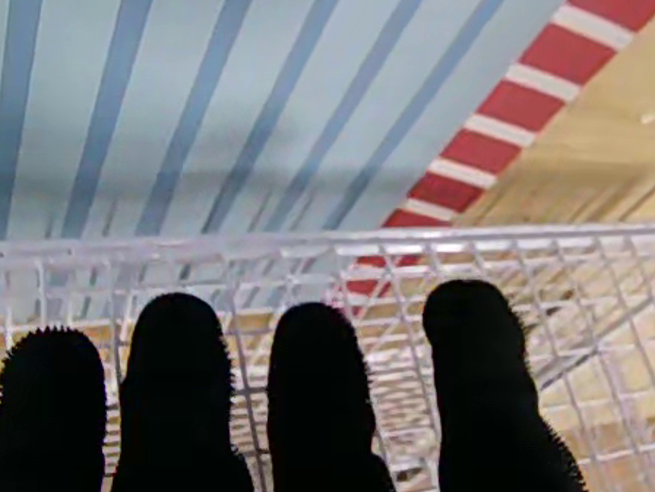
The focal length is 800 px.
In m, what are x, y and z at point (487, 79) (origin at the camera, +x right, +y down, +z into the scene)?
(0.039, -0.040, 0.188)

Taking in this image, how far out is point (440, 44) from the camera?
175 mm

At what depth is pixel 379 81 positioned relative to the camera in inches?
7.20

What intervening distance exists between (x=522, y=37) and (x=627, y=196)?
0.108 metres

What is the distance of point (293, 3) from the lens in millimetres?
156

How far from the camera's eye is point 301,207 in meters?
0.226

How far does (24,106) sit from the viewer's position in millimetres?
168

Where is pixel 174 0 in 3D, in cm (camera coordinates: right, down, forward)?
(-2.8, -4.6, 15.0)

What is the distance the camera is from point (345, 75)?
17.8 centimetres

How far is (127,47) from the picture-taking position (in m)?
0.159

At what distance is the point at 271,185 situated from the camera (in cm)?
21.3

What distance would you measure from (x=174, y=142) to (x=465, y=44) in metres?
0.071

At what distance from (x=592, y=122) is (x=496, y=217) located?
0.045m

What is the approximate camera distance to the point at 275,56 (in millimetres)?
168

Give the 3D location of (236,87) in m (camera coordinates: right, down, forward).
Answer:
(-0.019, -0.035, 0.175)
